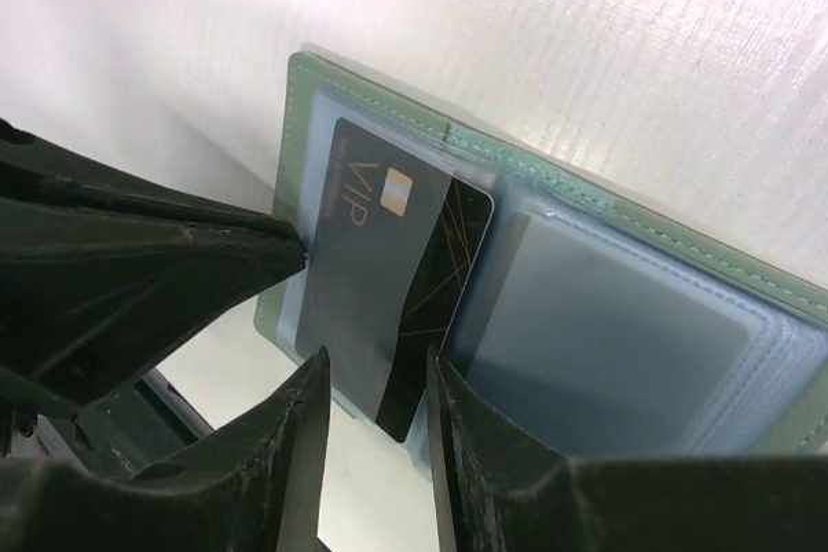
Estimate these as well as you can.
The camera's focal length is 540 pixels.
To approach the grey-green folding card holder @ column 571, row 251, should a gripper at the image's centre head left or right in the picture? right
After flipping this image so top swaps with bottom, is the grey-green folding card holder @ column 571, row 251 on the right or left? right
